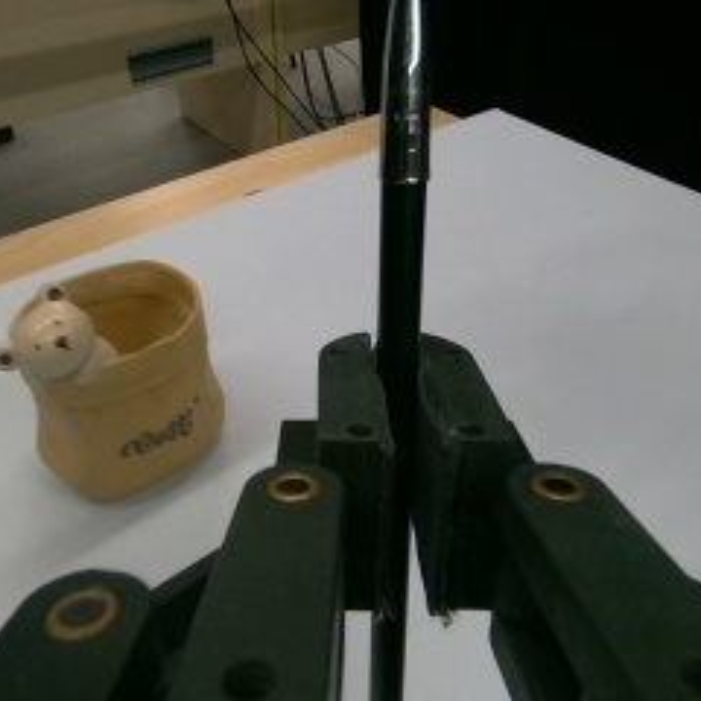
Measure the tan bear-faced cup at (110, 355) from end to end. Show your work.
Actual span ≈ 9.5 cm
Edges: (72, 279), (169, 472)
Span in the image = sqrt((169 - 72)^2 + (472 - 279)^2) = 216 px
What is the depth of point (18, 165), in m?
1.89
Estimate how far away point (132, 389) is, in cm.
24.6
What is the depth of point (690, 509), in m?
0.27
